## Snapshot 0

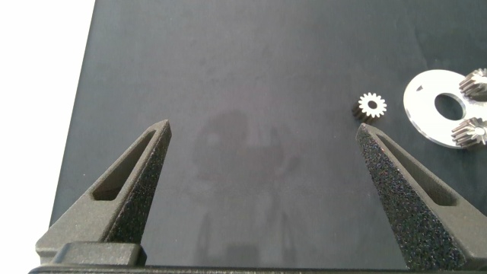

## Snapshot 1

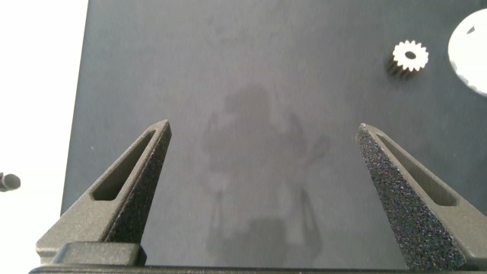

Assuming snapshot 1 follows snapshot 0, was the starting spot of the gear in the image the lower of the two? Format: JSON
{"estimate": "yes"}

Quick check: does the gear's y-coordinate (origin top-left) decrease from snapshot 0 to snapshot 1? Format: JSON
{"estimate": "yes"}

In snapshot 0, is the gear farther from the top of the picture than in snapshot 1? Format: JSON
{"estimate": "yes"}

